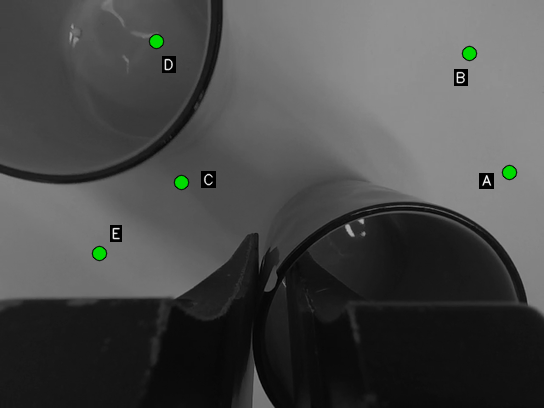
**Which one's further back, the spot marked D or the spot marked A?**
spot marked A

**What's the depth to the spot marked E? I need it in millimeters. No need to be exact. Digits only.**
181

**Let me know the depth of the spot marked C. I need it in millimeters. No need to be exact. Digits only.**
175

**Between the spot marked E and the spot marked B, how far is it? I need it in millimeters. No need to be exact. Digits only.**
221

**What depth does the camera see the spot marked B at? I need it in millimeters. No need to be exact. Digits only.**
167

